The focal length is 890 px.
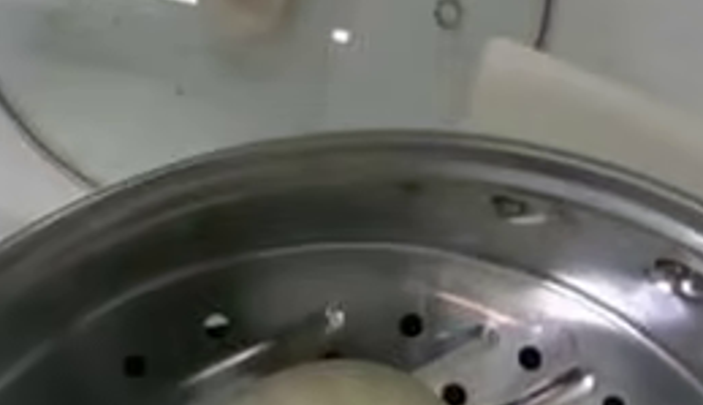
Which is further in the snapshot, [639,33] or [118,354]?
[639,33]

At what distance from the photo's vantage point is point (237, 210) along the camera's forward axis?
0.202 meters

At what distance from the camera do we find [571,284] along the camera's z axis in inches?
9.42

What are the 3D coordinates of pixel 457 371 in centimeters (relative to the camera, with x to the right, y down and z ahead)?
(2.9, 4.7, 24.7)

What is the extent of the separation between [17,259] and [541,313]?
0.143m

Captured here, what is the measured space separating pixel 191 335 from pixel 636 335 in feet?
0.397

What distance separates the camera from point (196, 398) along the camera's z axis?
236 millimetres

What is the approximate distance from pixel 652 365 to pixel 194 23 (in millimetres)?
268

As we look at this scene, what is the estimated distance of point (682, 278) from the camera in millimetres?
213

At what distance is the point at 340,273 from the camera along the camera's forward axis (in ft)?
0.810

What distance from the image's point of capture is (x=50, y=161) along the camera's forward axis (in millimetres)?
396

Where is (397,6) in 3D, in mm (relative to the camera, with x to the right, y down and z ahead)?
(21, -91, 437)

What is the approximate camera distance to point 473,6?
1.453 feet

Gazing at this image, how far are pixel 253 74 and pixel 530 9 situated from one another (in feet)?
0.453

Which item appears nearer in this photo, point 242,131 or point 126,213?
point 126,213

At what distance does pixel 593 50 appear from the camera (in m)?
0.448

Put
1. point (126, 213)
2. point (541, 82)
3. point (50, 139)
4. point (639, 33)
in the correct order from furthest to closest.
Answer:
point (639, 33)
point (50, 139)
point (541, 82)
point (126, 213)

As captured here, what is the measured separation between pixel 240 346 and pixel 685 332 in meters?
0.117

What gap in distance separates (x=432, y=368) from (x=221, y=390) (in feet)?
0.194

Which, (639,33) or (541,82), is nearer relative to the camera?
(541,82)

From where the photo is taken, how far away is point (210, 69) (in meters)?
0.416

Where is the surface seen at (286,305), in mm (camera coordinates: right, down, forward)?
(-18, 29, 245)

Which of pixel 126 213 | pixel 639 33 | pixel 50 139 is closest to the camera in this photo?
pixel 126 213
